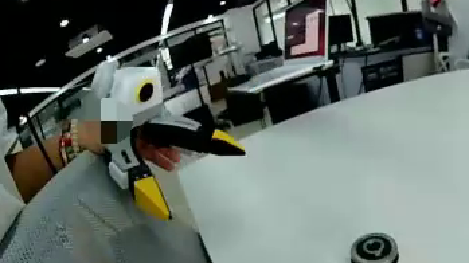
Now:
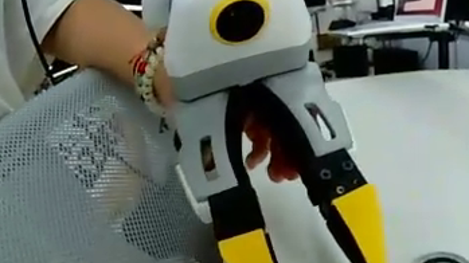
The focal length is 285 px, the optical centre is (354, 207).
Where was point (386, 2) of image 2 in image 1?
[268, 39]
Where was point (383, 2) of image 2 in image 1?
[265, 39]
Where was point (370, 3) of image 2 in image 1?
[253, 44]
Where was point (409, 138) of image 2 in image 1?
[323, 170]
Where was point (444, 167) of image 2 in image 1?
[354, 183]
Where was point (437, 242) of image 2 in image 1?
[363, 231]
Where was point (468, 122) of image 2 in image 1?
[364, 144]
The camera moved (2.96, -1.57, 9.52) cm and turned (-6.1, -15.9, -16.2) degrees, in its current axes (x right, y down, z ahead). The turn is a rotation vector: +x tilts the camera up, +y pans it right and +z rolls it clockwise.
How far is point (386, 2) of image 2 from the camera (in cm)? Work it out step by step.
Same point in image 1: (268, 39)
Lens distortion: too large to triangulate
Depth ≈ 430.1 cm
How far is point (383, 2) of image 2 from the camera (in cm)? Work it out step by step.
Same point in image 1: (265, 39)
Lens distortion: too large to triangulate
Depth ≈ 434.0 cm
